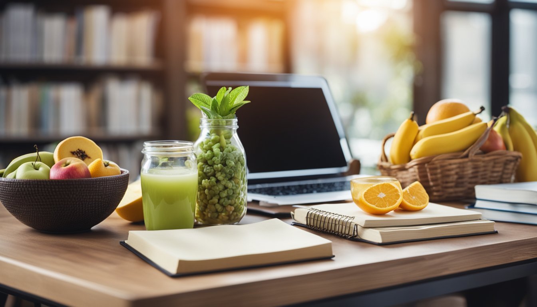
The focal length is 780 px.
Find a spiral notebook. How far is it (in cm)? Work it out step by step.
Location: (393, 224)
Edge pixels: (293, 219), (493, 225)
Apparent span = √((493 − 293)² + (225 − 219)²) = 200 px
Real span ≈ 22.6 cm
Distance = focal length × real span / apparent span = 780 × 22.6 / 200 = 88.1 cm
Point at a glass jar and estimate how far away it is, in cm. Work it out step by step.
Location: (221, 173)
Edge pixels: (218, 119), (221, 224)
Apparent span = √((221 − 218)² + (224 − 119)²) = 105 px
Real span ≈ 12.3 cm
Distance = focal length × real span / apparent span = 780 × 12.3 / 105 = 91.4 cm
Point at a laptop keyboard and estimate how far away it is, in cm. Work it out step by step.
Location: (303, 188)
Edge pixels: (248, 191), (350, 185)
Apparent span = √((350 − 248)² + (191 − 185)²) = 102 px
Real span ≈ 15.3 cm
Distance = focal length × real span / apparent span = 780 × 15.3 / 102 = 117.0 cm
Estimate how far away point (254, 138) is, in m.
1.218
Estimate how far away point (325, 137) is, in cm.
128.9
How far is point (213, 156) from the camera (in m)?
0.918
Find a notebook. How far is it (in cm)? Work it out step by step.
Location: (226, 248)
Edge pixels: (122, 244), (331, 243)
Apparent span = √((331 − 122)² + (244 − 243)²) = 209 px
Real span ≈ 21.2 cm
Distance = focal length × real span / apparent span = 780 × 21.2 / 209 = 79.1 cm
